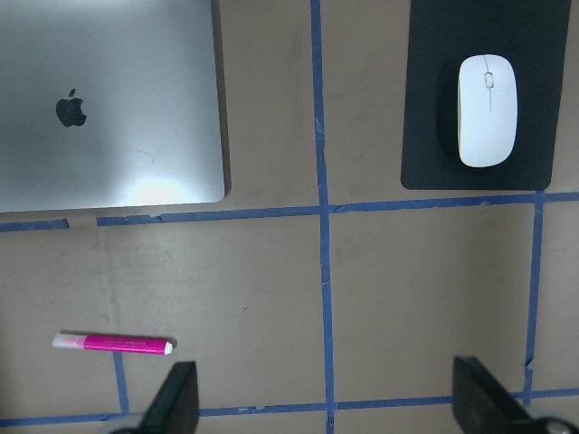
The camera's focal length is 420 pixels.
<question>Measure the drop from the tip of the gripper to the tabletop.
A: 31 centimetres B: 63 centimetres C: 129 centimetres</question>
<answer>A</answer>
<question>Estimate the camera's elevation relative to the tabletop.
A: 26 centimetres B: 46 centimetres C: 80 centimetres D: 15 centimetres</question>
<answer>B</answer>
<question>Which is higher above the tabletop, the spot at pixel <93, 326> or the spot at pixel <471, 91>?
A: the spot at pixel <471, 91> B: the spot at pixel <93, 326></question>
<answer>A</answer>
